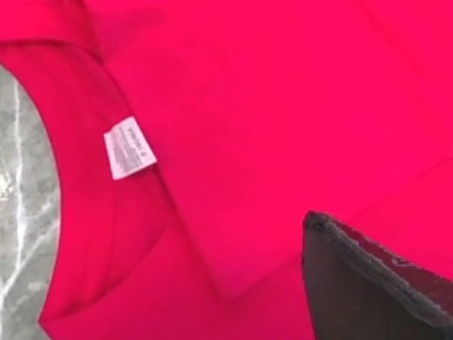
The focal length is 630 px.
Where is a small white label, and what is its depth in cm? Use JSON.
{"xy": [128, 153], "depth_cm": 31.0}
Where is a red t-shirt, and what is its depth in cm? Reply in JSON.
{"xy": [410, 48], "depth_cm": 36.4}
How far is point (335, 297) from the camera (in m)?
0.124
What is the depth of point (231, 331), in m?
0.323
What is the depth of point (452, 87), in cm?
36.7
